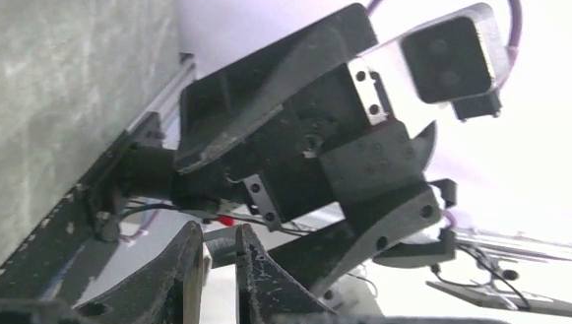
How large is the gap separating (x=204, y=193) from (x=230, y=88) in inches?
10.44

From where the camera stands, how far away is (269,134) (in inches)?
9.26

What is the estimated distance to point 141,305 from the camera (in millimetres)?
70

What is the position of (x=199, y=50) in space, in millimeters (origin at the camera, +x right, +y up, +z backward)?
(-150, 191, -723)

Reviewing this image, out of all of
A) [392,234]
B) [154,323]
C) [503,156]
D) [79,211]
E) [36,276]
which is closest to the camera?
[154,323]

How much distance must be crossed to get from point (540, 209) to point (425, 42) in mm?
697

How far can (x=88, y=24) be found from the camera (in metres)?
0.392

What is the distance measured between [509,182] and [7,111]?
0.772 metres

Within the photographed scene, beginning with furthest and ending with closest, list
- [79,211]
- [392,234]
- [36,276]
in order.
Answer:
[79,211] > [36,276] > [392,234]

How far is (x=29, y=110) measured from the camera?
1.049ft

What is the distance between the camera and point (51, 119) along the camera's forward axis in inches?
13.79

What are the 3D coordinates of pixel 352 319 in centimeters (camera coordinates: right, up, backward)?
(0.5, -1.2, -3.4)

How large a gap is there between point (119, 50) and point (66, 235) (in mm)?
212

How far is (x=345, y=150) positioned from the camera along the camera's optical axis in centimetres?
24.2

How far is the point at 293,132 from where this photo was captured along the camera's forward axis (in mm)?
237

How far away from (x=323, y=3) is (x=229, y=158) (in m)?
0.488

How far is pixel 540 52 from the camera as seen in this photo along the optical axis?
0.657 meters

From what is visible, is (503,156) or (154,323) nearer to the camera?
(154,323)

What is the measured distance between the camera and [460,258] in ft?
2.774

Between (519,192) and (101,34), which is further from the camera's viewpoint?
(519,192)

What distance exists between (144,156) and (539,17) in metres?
0.567

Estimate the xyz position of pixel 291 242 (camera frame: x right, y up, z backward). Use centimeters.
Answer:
(0.3, -4.5, -23.7)
